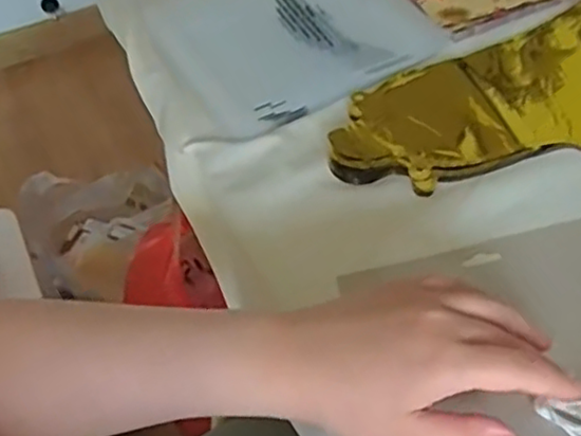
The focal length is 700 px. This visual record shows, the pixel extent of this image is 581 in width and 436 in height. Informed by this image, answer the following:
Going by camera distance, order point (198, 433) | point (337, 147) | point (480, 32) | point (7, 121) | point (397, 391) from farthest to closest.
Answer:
point (7, 121)
point (198, 433)
point (480, 32)
point (337, 147)
point (397, 391)

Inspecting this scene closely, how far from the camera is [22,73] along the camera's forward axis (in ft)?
6.310

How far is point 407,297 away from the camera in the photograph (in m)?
0.366

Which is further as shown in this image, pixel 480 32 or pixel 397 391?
pixel 480 32

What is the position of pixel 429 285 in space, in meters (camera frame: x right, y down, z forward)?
(0.076, 0.036, 0.377)

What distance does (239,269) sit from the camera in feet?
1.589

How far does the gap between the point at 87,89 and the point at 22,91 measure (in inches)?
6.39

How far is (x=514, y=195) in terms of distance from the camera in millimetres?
488

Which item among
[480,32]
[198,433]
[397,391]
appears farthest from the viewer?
[198,433]

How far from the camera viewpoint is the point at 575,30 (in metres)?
0.596

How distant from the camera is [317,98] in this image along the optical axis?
22.51 inches

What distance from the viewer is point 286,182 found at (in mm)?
516

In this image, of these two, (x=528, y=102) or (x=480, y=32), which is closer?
(x=528, y=102)

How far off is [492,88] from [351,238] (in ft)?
0.614

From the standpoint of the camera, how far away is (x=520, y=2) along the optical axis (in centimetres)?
62.5

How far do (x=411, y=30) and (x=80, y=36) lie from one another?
1.499m

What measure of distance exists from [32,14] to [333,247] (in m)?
1.702

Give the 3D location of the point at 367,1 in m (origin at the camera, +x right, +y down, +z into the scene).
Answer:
(0.072, -0.200, 0.648)

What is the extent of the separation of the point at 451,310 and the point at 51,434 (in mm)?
229

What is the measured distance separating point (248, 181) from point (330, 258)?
0.093 m

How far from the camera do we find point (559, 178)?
49.0cm

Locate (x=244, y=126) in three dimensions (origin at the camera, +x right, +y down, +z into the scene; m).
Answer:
(-0.035, -0.071, 0.554)

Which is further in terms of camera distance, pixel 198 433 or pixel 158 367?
pixel 198 433
